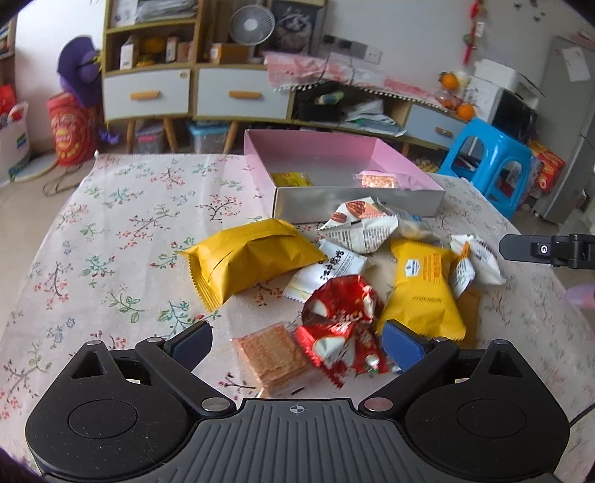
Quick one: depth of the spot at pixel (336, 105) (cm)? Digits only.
100.5

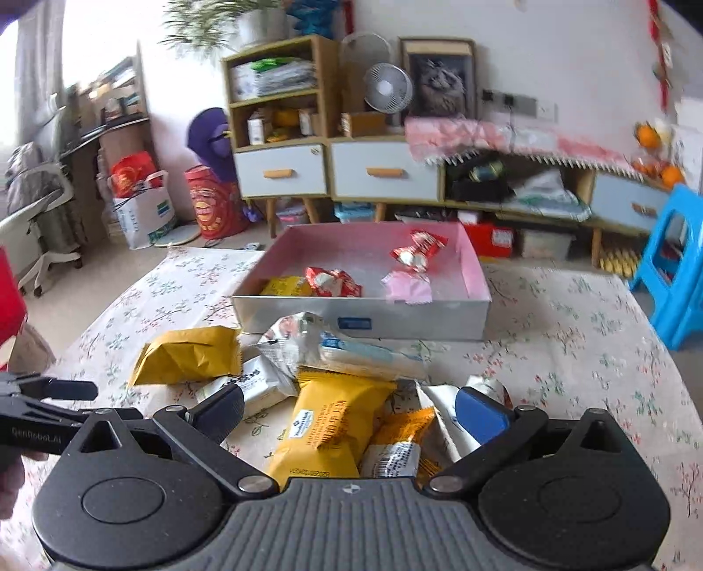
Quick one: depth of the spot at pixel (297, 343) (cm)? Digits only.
24.2

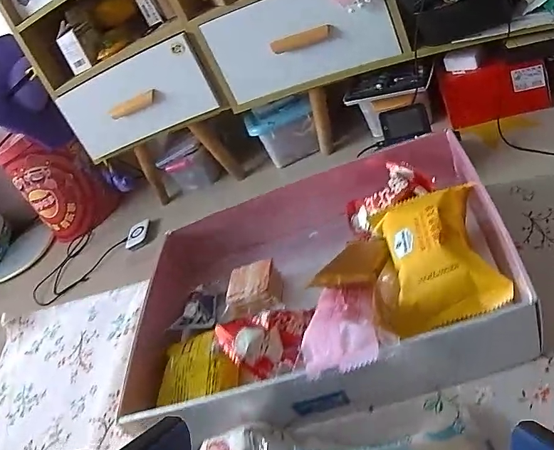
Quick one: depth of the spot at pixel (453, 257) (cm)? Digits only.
28.2

